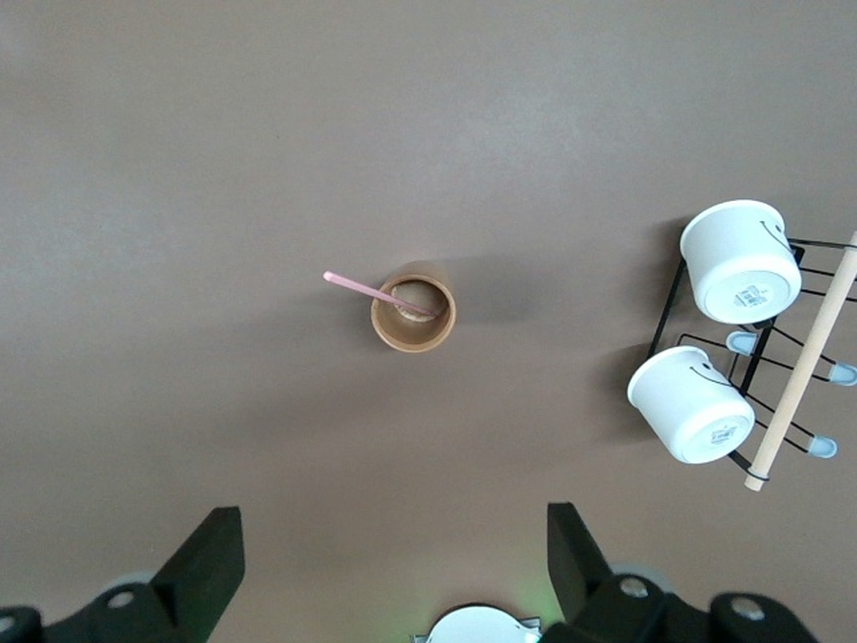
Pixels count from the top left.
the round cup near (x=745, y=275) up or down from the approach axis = up
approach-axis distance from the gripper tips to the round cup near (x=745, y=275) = 11.8 inches
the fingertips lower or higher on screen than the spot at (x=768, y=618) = higher
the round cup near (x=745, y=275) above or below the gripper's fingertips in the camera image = above
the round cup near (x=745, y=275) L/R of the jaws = right
